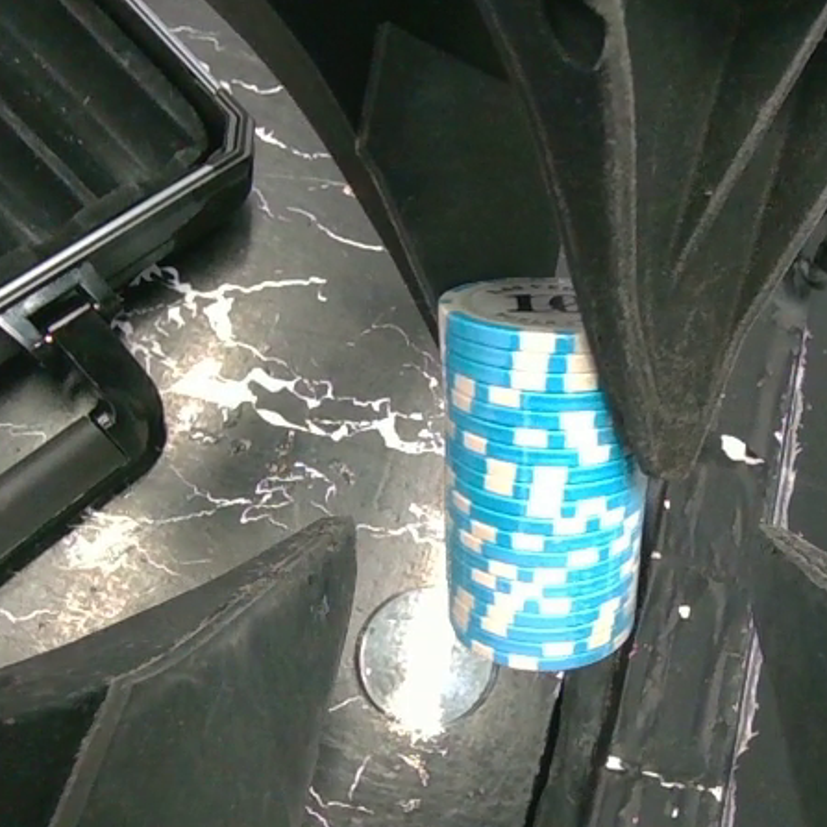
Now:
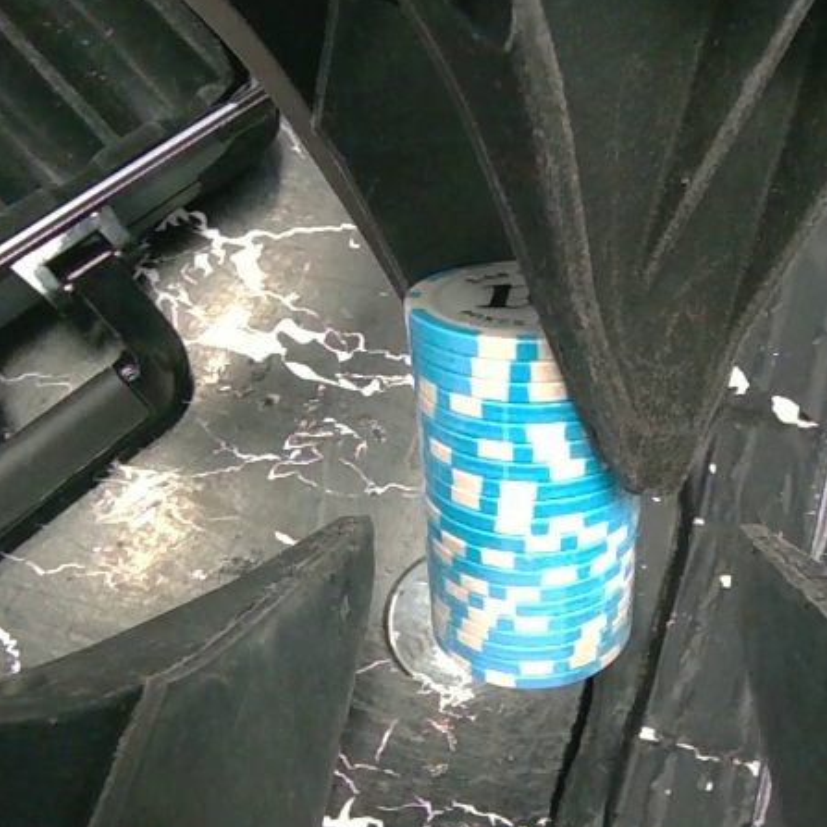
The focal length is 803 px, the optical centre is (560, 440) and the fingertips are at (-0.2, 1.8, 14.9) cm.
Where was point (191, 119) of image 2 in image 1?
[168, 180]
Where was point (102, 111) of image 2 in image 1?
[80, 174]
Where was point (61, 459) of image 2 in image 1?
[37, 505]
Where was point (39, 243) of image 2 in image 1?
[22, 296]
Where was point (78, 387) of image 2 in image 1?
[54, 436]
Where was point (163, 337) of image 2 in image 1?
[139, 386]
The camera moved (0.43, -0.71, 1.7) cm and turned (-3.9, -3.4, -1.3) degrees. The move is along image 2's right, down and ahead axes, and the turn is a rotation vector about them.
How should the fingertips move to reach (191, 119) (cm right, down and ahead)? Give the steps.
In image 1: (168, 180)
Lens distortion: small
Corrected for the turn = (168, 180) rotated by (3.9, 3.4, 1.3) degrees = (223, 118)
Parallax in x = 223 - 191 = 32 px
Pixels from centre = 223 - 560 = -337 px
Depth = (focal length × move right - pixels from centre × move ahead) / parallax = (803 × 0.43 - (-337) × 1.7) / 32 = (345.29 - (-572.9)) / 32 = 918.19 / 32 = 28.7 cm
Right of the camera ≈ -13.4 cm
Down from the camera ≈ -11.6 cm
Offset = (right, down, depth) - fingertips = (-13.4, -11.6, 28.7) - (-0.2, 1.8, 14.9) = (-13.2, -13.4, 13.8) cm
If I closed now, would that point be between the fingertips? no
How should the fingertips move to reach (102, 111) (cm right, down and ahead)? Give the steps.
In image 1: (80, 174)
Lens distortion: small
Corrected for the turn = (80, 174) rotated by (3.9, 3.4, 1.3) degrees = (138, 111)
Parallax in x = 138 - 102 = 36 px
Pixels from centre = 138 - 560 = -422 px
Depth = (focal length × move right - pixels from centre × move ahead) / parallax = (803 × 0.43 - (-422) × 1.7) / 36 = (345.29 - (-717.4)) / 36 = 1062.69 / 36 = 29.5 cm
Right of the camera ≈ -17.1 cm
Down from the camera ≈ -12.2 cm
Offset = (right, down, depth) - fingertips = (-17.1, -12.2, 29.5) - (-0.2, 1.8, 14.9) = (-16.9, -14.0, 14.6) cm
If I closed now, would that point be between the fingertips? no
